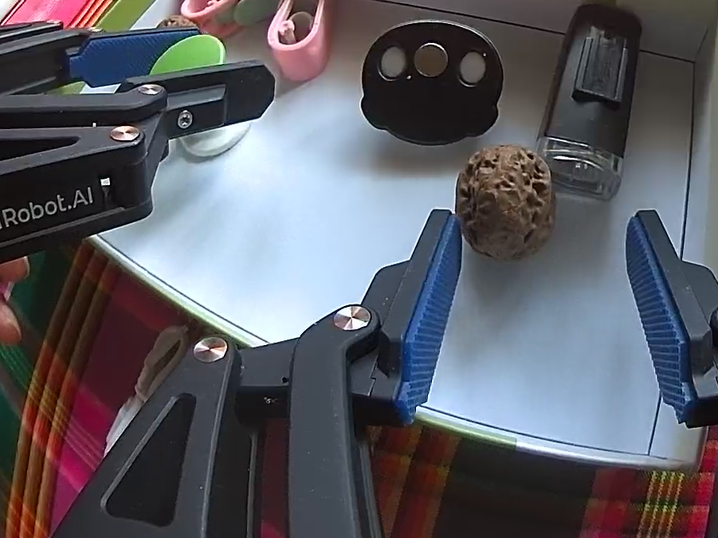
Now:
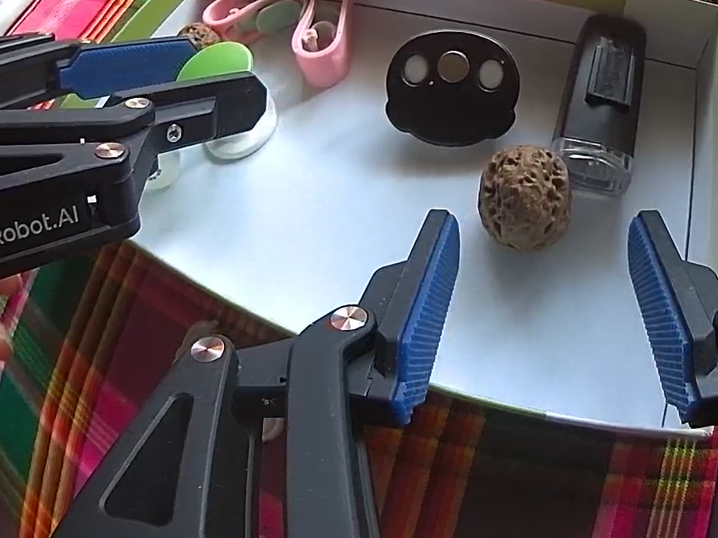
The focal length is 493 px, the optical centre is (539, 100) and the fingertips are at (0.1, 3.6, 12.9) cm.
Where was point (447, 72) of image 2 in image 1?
[424, 65]
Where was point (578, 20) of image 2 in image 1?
[569, 9]
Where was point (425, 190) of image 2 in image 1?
[402, 191]
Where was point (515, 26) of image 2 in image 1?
[502, 16]
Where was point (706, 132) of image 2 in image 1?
[704, 130]
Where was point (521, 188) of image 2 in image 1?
[498, 193]
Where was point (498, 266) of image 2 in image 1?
[477, 276]
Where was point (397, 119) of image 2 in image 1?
[372, 115]
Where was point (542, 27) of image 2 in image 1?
[530, 17]
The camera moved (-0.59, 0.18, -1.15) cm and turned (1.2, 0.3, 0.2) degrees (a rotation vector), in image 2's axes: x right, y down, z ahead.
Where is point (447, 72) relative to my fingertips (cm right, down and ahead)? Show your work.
Same point in image 1: (424, 65)
Lens distortion: small
Without the rotation = (424, 65) rotated by (-1.2, -0.3, -0.2) degrees = (421, 76)
Shift in x = 421 - 447 = -26 px
Pixels from centre = 421 - 539 = -118 px
Depth = (focal length × move right - pixels from centre × move ahead) / shift = (493 × (-0.59) - (-118) × (-1.15)) / (-26) = (-290.87 - 135.7) / (-26) = -426.57 / (-26) = 16.4 cm
Right of the camera = (x - centre x) × depth / focal length = (447 - 539) × 16.4 / 493 = -3.1 cm
Down from the camera = (y - centre y) × depth / focal length = (72 - 100) × 16.4 / 493 = -0.9 cm
Offset = (right, down, depth) - fingertips = (-3.1, -0.9, 16.4) - (0.1, 3.6, 12.9) = (-3.2, -4.5, 3.5) cm
Would the fingertips close on that exact spot? no
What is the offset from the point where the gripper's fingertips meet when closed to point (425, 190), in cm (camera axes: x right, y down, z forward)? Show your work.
Same point in image 1: (402, 191)
Lens distortion: too large to triangulate
Depth ≈ 15.8 cm
Right of the camera = (x - centre x) × depth / focal length = (425 - 539) × 15.8 / 493 = -3.7 cm
Down from the camera = (y - centre y) × depth / focal length = (190 - 100) × 15.8 / 493 = 2.9 cm
Offset = (right, down, depth) - fingertips = (-3.7, 2.9, 15.8) - (0.1, 3.6, 12.9) = (-3.8, -0.7, 2.9) cm
Would the fingertips close on that exact spot? no
